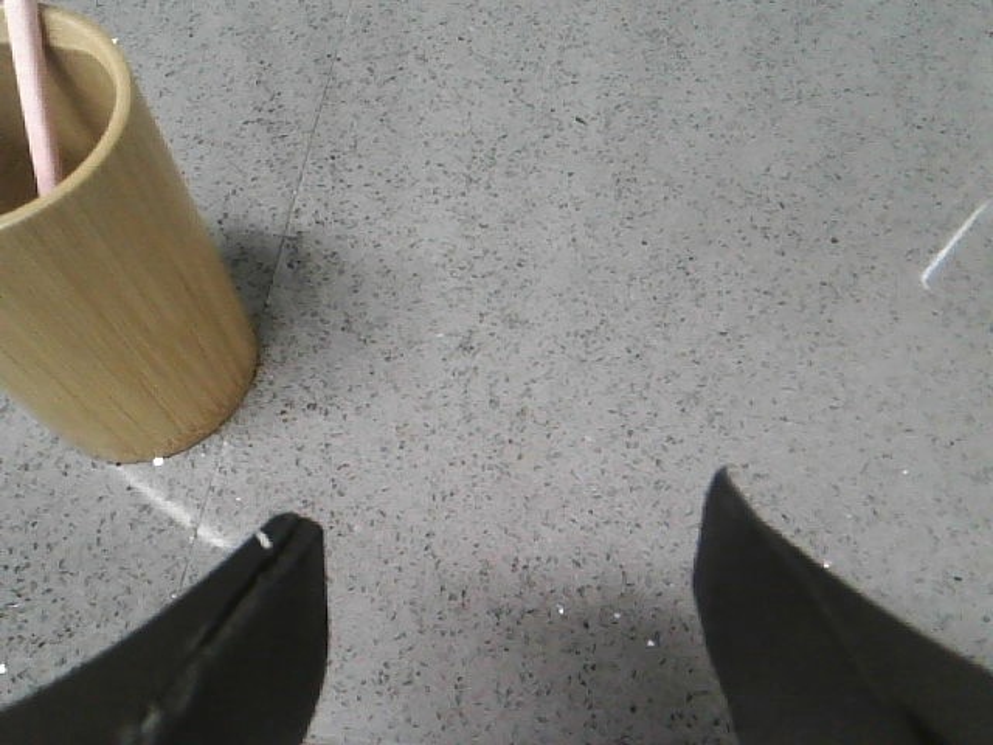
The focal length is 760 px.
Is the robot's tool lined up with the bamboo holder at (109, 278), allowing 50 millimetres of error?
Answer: No
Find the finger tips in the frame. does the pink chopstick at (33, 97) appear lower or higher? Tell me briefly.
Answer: The pink chopstick at (33, 97) is higher in the frame.
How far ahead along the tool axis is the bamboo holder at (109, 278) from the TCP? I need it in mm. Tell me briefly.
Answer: Estimated 94 millimetres.
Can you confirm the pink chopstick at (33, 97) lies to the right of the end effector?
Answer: No
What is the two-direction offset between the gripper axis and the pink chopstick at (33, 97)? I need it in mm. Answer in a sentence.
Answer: The gripper should go 128 millimetres left and 63 millimetres up.
